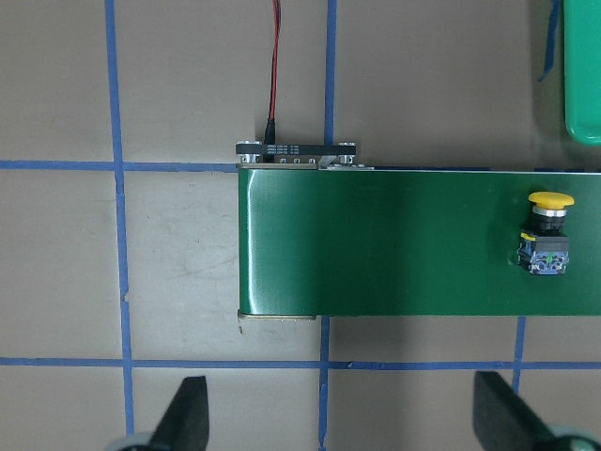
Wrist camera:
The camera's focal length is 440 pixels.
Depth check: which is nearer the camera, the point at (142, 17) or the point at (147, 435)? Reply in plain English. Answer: Going with the point at (142, 17).
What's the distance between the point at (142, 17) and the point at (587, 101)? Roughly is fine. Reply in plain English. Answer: Straight line: 20 inches.
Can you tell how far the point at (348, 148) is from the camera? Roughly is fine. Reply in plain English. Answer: Depth: 18 inches.
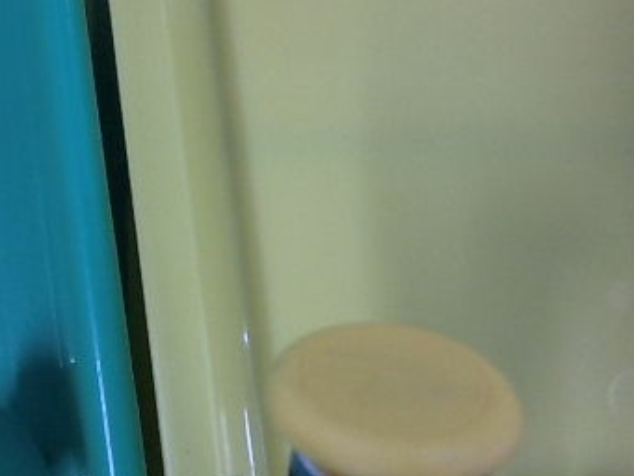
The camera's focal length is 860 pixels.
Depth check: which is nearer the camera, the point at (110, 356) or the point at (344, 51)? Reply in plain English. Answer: Going with the point at (110, 356).
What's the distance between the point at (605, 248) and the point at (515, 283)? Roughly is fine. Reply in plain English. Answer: Straight line: 1 inch.
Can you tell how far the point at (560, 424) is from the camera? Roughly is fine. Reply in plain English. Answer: Depth: 10 inches.
